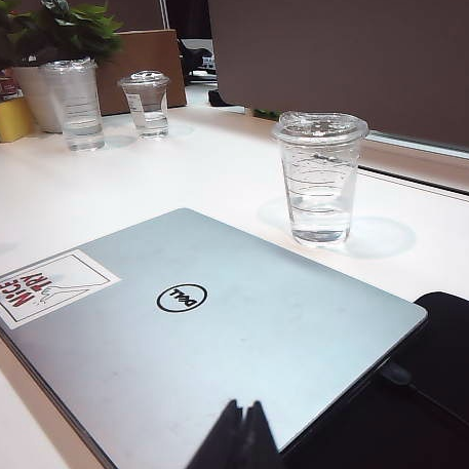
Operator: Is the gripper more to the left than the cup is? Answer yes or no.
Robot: yes
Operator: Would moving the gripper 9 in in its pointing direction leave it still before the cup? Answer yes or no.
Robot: yes
